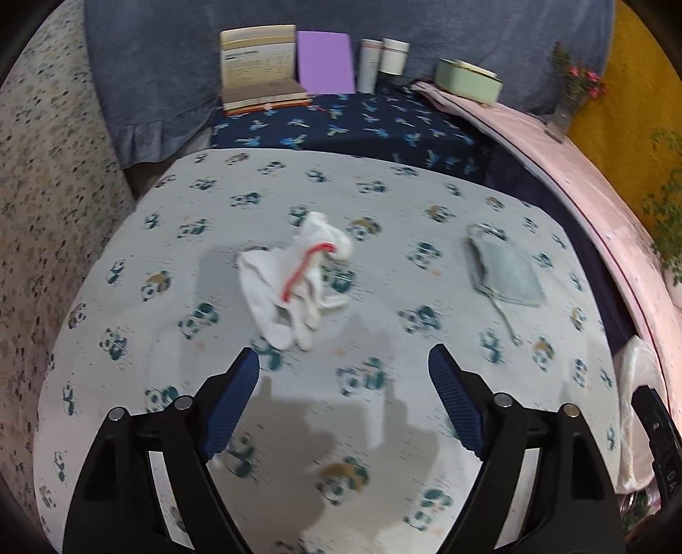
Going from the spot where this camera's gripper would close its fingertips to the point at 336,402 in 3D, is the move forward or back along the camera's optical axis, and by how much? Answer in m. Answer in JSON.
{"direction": "forward", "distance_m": 0.035}

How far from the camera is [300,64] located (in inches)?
21.92

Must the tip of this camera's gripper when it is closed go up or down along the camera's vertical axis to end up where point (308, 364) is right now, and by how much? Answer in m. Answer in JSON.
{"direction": "down", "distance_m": 0.028}

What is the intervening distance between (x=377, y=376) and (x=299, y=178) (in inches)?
9.86

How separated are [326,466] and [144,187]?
36.06 inches

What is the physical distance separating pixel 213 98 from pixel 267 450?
31.99 inches

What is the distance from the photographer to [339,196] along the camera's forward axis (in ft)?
0.971

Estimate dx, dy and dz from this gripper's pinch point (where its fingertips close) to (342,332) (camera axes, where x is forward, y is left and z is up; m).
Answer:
(0.067, -0.001, -0.008)

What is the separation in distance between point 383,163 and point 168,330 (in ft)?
1.108

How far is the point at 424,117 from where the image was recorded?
1.999 ft

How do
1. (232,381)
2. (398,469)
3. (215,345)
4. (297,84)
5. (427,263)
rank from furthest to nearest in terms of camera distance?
(297,84) > (427,263) > (215,345) > (398,469) > (232,381)

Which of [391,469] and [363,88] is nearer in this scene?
[391,469]

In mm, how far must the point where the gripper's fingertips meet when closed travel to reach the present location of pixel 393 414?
79

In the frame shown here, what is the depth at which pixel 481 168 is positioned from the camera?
0.647m

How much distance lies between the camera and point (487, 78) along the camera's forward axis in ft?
1.750

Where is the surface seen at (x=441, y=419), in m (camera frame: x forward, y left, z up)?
(0.162, -0.073, -0.105)

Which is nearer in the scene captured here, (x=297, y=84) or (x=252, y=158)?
(x=252, y=158)

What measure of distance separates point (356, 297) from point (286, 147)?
33.7 centimetres

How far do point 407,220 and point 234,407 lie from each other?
0.253m

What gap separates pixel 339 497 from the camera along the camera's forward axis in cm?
12.6

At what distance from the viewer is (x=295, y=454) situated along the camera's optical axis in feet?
0.467

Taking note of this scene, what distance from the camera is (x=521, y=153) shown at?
44.1cm

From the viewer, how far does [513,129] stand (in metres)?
0.548

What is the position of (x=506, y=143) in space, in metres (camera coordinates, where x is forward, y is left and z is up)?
(0.473, -0.388, 0.314)

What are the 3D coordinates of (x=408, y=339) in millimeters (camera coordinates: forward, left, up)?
(199, -53, -50)

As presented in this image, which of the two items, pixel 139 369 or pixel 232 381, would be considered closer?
pixel 232 381

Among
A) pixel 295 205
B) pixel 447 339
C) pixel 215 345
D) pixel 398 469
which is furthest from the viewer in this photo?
pixel 295 205
